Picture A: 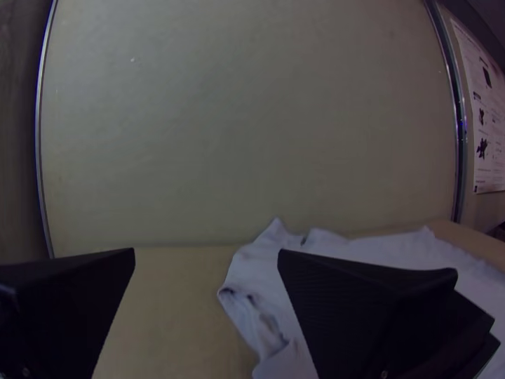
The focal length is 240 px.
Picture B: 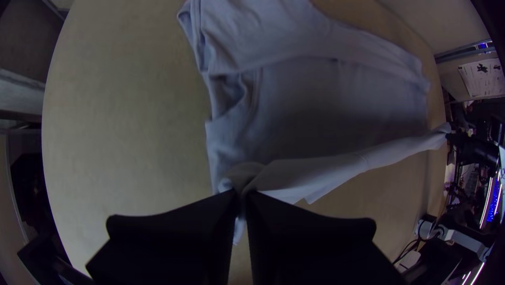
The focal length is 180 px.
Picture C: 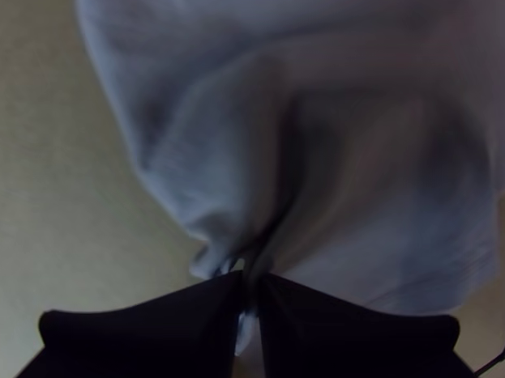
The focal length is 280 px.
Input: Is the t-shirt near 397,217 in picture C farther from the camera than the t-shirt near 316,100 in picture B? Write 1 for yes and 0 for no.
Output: 0
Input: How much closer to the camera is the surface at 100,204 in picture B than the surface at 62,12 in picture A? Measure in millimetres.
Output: 193
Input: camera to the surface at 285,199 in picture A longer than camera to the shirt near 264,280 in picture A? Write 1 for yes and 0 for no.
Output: 1
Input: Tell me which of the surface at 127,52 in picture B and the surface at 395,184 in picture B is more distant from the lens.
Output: surface at 395,184 in picture B
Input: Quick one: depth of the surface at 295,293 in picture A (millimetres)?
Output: 93
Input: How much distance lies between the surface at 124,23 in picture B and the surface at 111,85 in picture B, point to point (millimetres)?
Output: 103
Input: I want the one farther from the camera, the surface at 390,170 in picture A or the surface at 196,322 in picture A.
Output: surface at 390,170 in picture A
